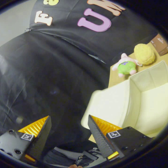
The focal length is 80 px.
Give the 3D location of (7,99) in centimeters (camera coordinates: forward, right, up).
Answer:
(33.7, -54.7, -12.9)

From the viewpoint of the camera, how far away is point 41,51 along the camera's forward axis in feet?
2.052

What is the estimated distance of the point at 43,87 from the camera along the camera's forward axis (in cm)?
52.6

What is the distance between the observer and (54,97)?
0.548 meters

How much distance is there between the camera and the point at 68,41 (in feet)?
2.712

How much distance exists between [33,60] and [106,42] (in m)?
0.807

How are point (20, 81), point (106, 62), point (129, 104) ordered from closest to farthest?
1. point (129, 104)
2. point (20, 81)
3. point (106, 62)

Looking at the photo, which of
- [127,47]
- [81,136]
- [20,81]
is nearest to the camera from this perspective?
[20,81]

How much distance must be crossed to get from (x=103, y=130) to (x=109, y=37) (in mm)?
919

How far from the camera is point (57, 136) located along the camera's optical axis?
1.452 feet

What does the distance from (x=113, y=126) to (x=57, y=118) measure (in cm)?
52.5

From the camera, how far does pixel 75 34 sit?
0.746 meters

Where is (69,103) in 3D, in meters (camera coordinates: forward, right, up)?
(0.599, -0.116, -0.183)

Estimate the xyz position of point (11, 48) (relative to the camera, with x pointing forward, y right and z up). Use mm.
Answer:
(428, -715, 450)

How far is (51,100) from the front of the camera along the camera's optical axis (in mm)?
525

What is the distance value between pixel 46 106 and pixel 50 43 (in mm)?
788

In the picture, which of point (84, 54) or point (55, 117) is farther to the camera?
point (84, 54)

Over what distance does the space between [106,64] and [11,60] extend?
3.643ft

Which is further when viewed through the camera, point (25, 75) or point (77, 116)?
point (77, 116)

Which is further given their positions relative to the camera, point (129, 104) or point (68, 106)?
point (68, 106)

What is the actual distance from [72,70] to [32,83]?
387 mm

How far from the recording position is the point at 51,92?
54.5cm

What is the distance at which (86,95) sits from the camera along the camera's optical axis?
70.8 centimetres
